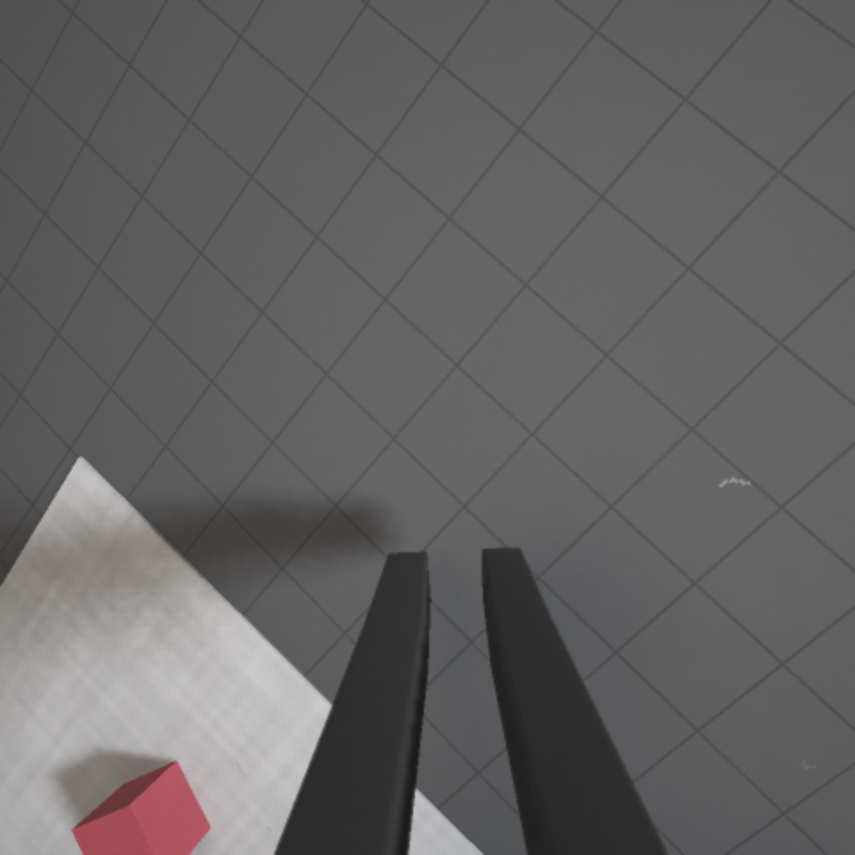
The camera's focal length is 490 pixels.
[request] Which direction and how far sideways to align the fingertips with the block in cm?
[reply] left by 8.7 cm
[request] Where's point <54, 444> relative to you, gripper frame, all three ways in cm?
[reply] left by 12.5 cm; up by 0.4 cm; forward by 6.4 cm
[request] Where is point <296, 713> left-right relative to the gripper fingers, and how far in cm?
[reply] left by 4.5 cm
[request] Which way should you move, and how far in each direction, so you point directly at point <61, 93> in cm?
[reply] left by 11.3 cm; up by 10.4 cm
